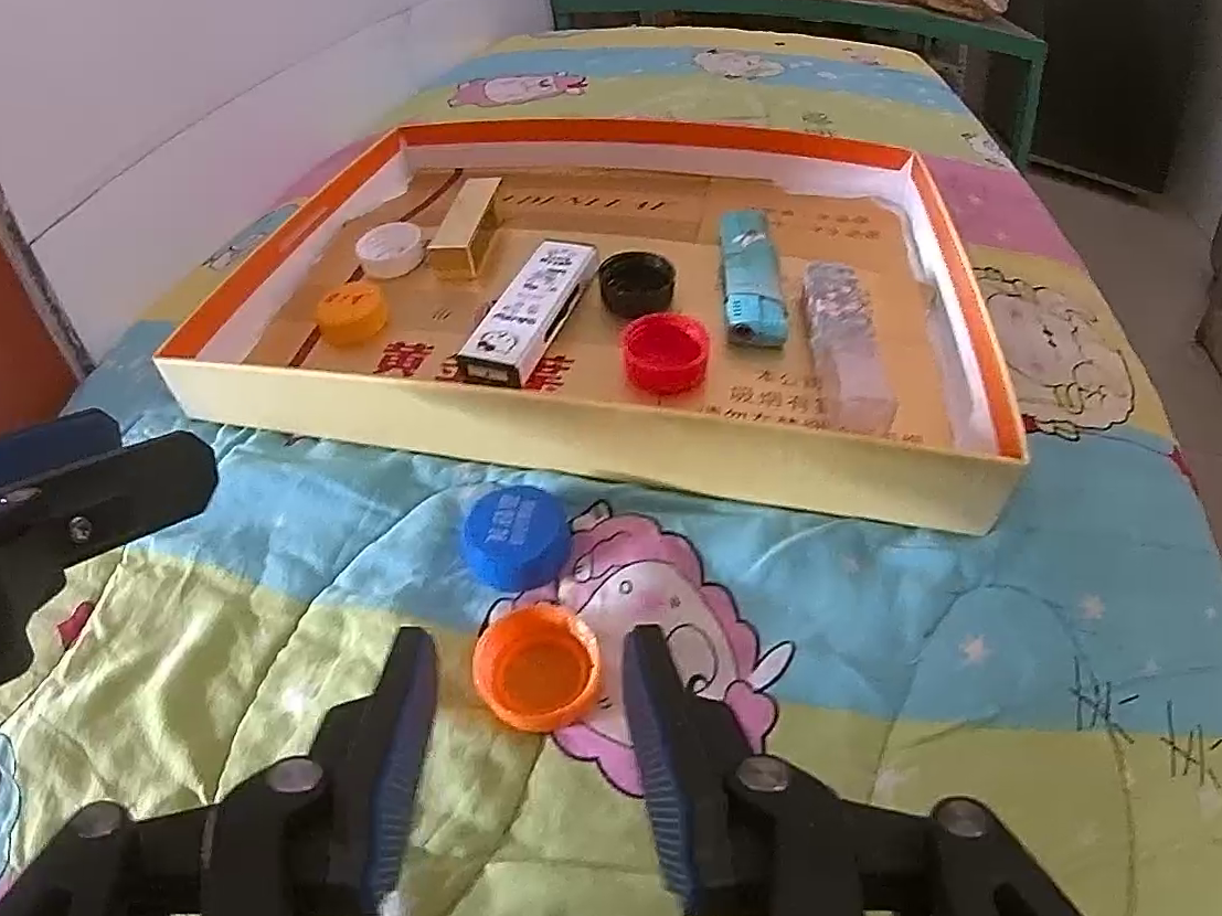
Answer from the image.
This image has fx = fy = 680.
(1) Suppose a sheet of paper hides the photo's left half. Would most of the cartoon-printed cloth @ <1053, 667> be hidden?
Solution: no
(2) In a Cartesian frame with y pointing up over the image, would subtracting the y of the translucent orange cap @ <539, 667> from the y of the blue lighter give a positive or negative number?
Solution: positive
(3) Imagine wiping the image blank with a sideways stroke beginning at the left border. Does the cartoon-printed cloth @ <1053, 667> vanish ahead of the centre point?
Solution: no
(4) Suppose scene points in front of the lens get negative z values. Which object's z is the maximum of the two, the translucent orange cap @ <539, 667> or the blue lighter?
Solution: the translucent orange cap
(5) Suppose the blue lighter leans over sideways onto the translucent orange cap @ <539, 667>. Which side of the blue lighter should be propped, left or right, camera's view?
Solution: left
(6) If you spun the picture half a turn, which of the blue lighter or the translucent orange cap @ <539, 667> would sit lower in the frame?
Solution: the blue lighter
